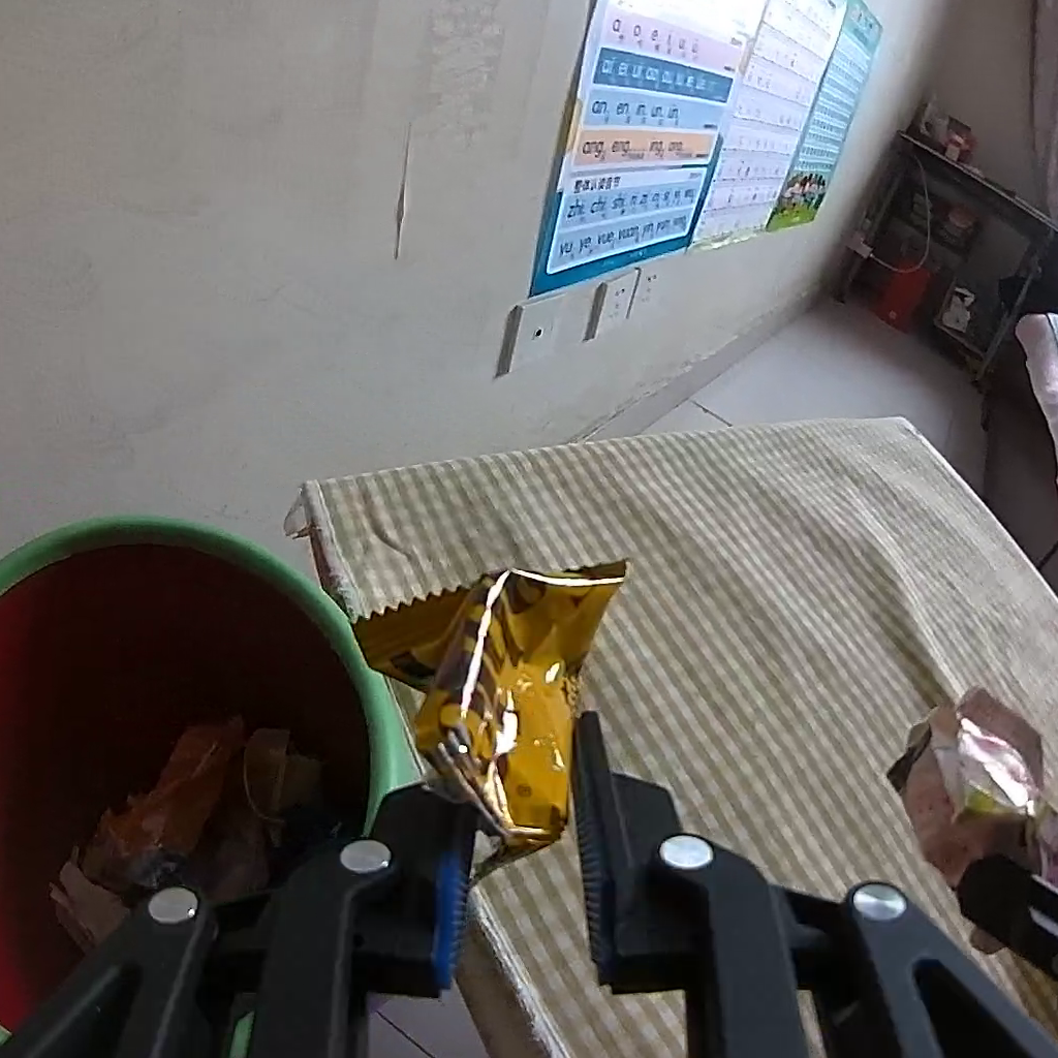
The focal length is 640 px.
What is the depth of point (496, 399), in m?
0.721
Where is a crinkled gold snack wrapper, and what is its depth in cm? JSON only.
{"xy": [495, 650], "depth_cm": 9.9}
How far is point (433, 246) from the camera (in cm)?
48.0
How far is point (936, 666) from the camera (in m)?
0.327
